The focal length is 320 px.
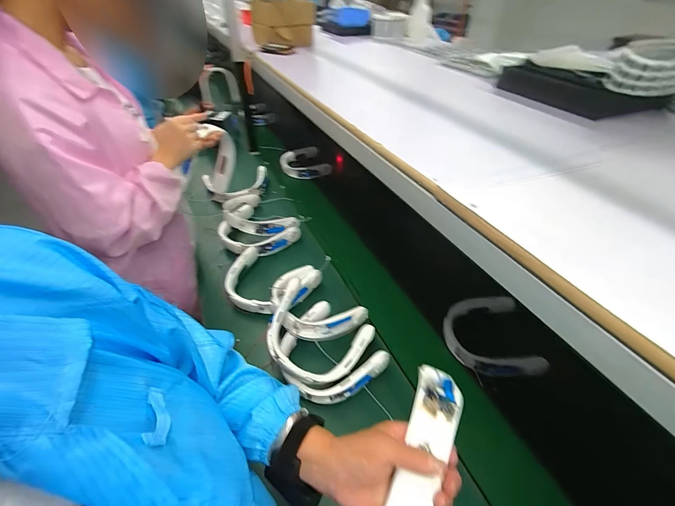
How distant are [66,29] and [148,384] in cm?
79.0

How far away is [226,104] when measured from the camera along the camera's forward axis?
2056 mm

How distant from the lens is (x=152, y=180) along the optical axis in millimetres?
699

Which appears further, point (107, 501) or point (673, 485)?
point (673, 485)

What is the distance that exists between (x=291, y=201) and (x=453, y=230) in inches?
36.98

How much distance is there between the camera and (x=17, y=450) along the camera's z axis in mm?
160

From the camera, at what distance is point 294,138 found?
6.193ft

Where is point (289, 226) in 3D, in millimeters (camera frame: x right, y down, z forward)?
(-161, -87, 1077)

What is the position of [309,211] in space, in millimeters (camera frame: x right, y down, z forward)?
(-108, -161, 1253)

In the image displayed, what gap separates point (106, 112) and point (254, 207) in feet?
1.99

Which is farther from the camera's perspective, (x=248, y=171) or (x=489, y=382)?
(x=248, y=171)

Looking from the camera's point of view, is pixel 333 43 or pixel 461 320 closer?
pixel 461 320

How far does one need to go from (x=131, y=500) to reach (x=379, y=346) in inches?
24.33

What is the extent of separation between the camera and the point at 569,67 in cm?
79.5

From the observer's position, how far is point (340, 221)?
3.931 ft

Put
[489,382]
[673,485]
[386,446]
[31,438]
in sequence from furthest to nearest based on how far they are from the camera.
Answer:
[489,382] → [673,485] → [386,446] → [31,438]

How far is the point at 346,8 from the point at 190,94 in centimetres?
124.2

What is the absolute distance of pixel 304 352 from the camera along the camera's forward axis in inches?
30.84

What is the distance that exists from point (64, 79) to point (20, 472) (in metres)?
0.66

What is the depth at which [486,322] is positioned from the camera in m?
0.84

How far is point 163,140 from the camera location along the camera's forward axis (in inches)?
30.97

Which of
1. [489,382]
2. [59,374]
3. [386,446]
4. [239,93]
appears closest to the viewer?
[59,374]

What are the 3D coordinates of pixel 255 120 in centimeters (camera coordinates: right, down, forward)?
(-49.0, -79.6, 195.4)
